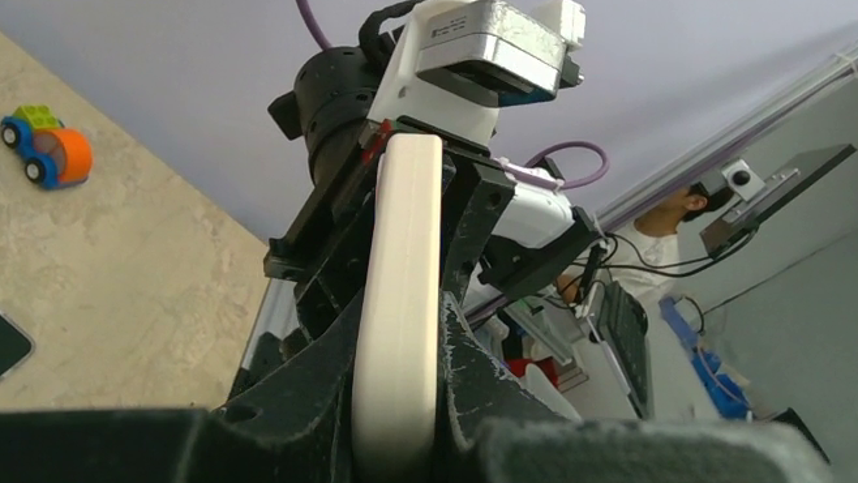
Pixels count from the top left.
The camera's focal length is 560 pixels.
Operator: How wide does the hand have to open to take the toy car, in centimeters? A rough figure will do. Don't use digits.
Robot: six centimetres
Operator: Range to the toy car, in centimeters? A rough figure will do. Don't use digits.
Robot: sixty-two centimetres
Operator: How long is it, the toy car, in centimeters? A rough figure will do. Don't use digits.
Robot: ten centimetres
